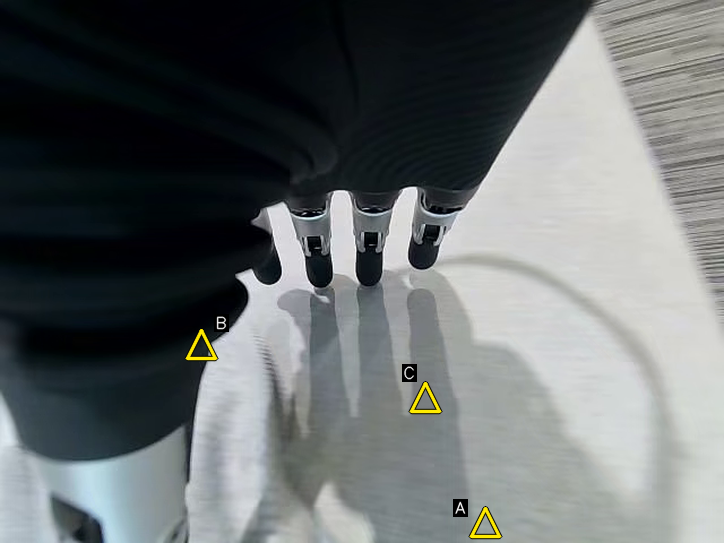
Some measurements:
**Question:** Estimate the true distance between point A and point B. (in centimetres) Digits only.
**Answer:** 10.5

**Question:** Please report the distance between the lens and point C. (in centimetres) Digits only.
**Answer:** 13.5

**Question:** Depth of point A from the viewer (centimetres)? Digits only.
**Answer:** 11.1

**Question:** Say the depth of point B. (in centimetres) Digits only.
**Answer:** 6.1

